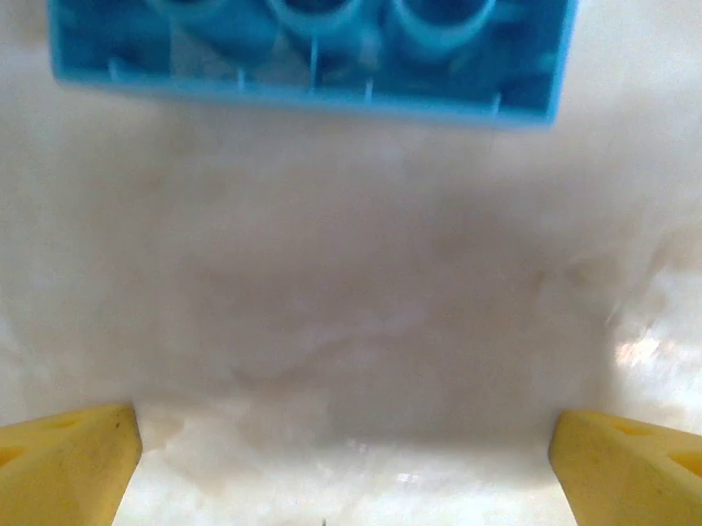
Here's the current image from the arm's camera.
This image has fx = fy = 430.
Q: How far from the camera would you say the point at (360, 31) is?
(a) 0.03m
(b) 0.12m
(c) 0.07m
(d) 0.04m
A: c
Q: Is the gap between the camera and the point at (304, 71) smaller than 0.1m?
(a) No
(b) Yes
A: b
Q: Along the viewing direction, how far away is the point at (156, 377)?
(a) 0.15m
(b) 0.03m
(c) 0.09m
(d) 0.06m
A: c
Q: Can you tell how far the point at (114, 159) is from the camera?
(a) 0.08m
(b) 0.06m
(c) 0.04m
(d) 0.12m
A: a
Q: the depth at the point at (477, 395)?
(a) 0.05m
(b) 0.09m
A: b
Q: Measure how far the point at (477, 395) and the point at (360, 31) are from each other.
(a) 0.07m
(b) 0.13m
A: a
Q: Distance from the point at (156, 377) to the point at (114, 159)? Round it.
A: 0.04m
